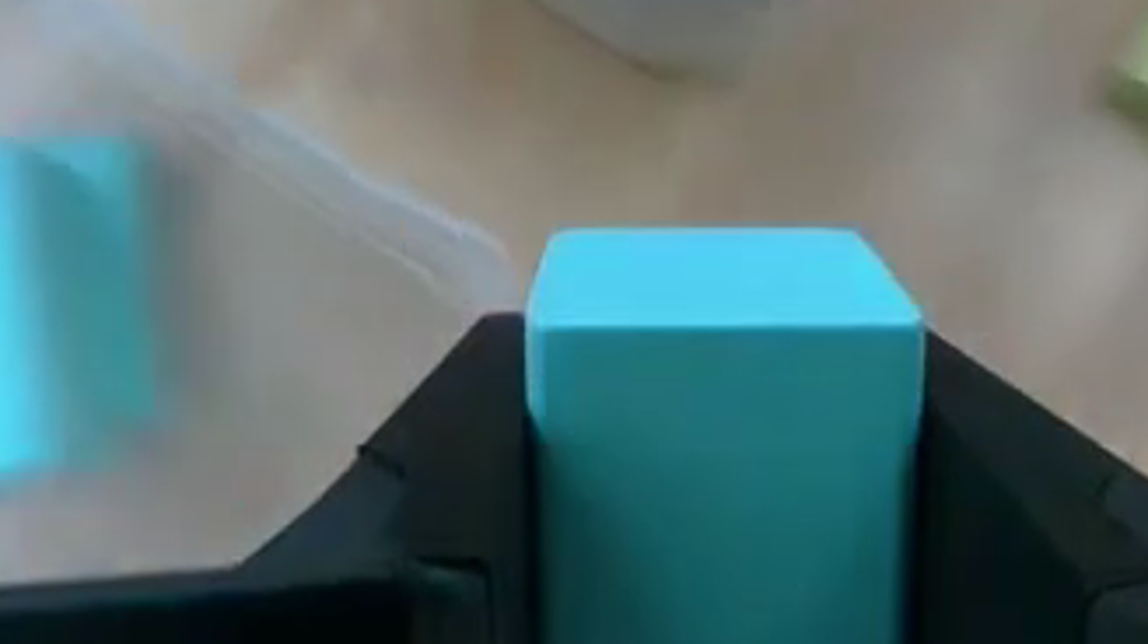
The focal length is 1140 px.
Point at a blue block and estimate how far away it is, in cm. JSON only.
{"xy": [726, 341], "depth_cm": 8.4}
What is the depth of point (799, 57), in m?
0.256
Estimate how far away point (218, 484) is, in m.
0.237
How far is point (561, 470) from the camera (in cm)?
8.5
